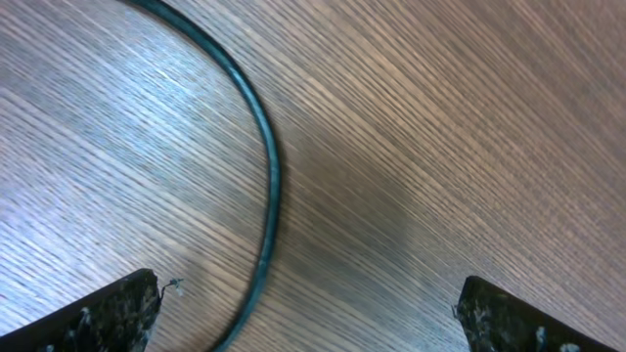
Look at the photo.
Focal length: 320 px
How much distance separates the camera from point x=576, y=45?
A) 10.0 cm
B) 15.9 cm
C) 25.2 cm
B) 15.9 cm

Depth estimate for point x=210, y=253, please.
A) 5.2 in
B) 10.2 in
A) 5.2 in

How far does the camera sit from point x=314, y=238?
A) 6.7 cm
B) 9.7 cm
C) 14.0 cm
C) 14.0 cm

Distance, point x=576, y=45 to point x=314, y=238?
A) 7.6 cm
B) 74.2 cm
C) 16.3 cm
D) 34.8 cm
C) 16.3 cm

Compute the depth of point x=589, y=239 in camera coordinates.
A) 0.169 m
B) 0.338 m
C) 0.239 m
A) 0.169 m

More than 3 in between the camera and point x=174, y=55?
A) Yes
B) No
A) Yes

